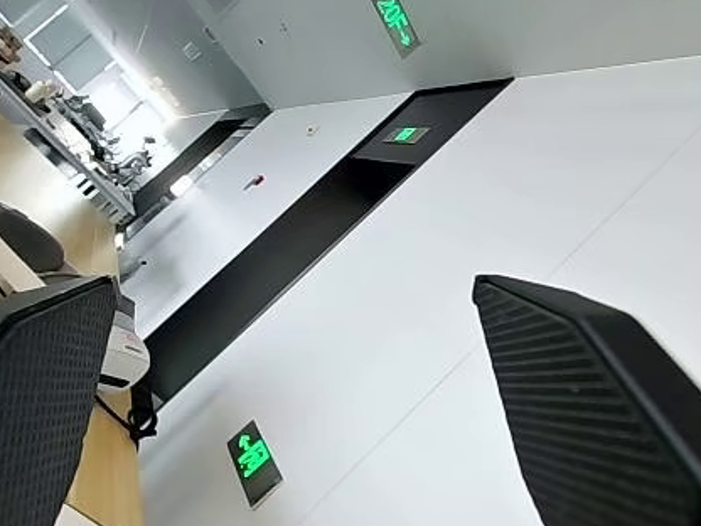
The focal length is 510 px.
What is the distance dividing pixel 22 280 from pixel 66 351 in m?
0.524

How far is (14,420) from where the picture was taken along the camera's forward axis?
65mm

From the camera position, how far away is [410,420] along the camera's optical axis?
37.54 inches

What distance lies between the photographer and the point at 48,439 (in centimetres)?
7.3

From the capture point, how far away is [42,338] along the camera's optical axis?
0.072 metres

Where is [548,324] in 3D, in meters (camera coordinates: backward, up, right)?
(-0.078, -0.009, 0.029)

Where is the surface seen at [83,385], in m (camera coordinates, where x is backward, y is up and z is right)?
(-0.085, -0.021, -0.046)

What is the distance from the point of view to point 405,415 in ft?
3.173

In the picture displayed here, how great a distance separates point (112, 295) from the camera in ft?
0.324

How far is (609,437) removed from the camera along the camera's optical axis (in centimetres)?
6.6

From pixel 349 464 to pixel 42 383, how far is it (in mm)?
948

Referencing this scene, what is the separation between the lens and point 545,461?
8.1cm

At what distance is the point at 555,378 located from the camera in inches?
3.05

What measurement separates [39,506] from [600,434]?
0.253 feet

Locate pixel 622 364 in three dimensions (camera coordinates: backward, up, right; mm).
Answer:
(-66, -12, 33)
